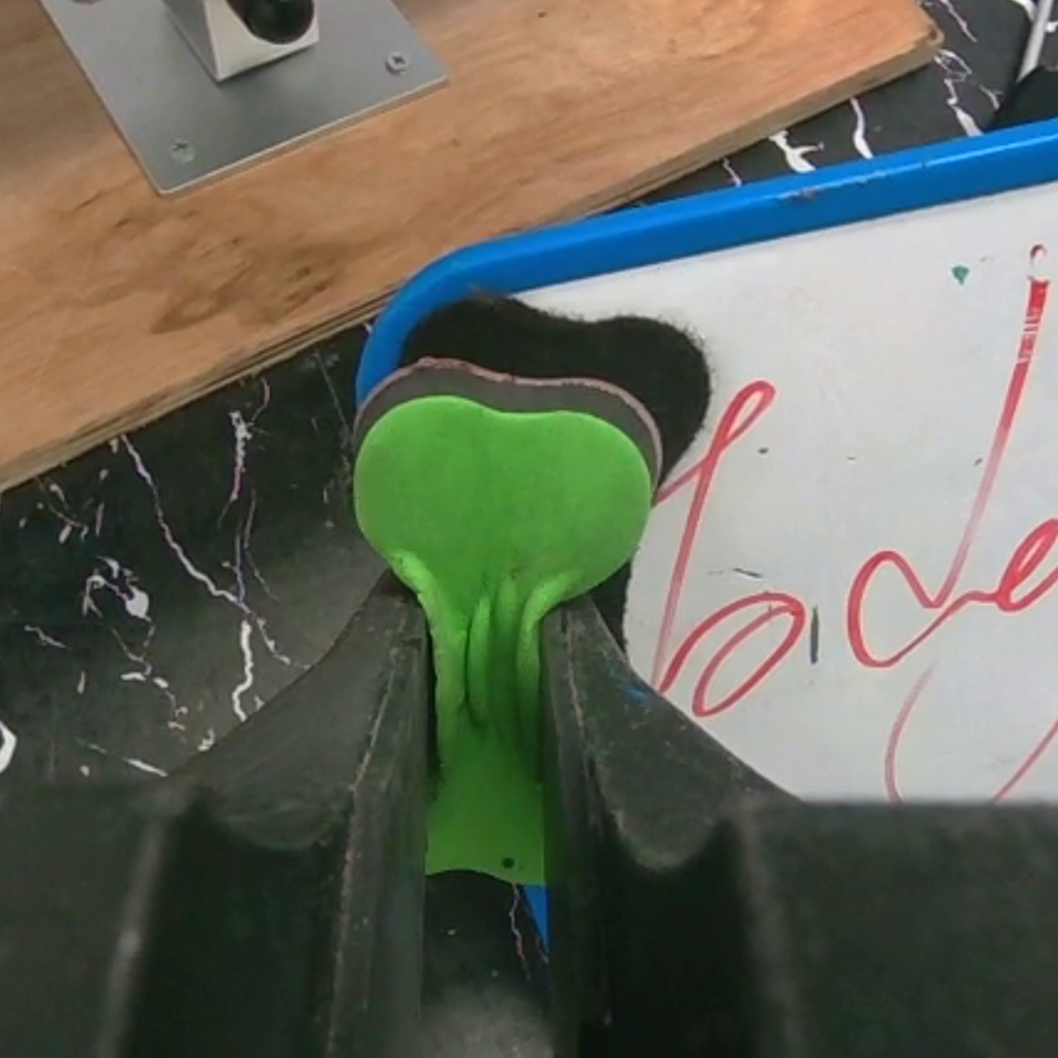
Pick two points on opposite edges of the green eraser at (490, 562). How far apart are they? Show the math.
True span ≈ 6.0 cm
Opposite edges: (449, 869), (516, 379)
Apparent span = √((516 − 449)² + (869 − 379)²) = 495 px
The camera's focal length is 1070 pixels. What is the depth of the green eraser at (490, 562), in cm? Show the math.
Depth = focal length × true span ÷ apparent span = 1070 × 6.0 ÷ 495 = 13.0 cm
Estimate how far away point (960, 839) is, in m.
0.03
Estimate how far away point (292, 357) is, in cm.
31.2
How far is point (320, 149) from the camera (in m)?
0.33
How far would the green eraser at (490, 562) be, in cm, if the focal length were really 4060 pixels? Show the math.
Depth = focal length × true span ÷ apparent span = 4060 × 6.0 ÷ 495 = 49.2 cm
